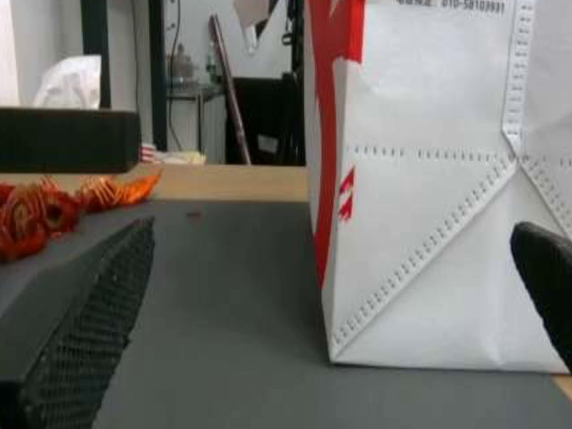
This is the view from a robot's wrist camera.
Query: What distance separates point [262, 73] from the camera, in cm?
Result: 290.7 centimetres
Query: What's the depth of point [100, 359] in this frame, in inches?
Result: 3.7 inches
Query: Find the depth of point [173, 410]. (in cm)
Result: 22.0 centimetres
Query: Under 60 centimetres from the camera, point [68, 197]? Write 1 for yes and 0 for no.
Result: 1
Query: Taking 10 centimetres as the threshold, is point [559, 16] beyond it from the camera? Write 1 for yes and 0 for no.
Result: 1
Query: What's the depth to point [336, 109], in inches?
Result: 9.5 inches
